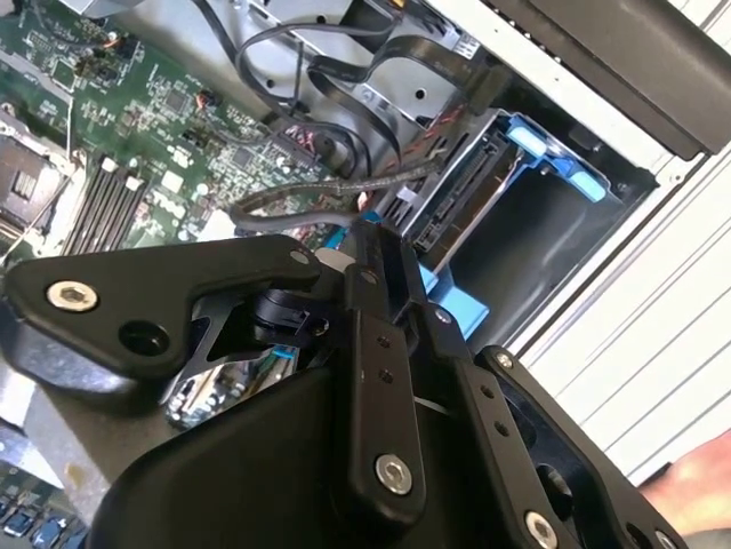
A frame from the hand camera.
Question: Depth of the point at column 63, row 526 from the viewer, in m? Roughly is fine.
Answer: 0.32 metres

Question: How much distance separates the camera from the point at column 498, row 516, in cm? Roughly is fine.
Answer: 7 centimetres

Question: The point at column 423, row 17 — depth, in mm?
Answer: 208 millimetres

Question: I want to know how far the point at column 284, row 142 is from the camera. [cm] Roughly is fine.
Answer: 32 centimetres

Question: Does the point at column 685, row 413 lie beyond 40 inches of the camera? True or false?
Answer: false

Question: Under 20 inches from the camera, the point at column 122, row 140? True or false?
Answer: true

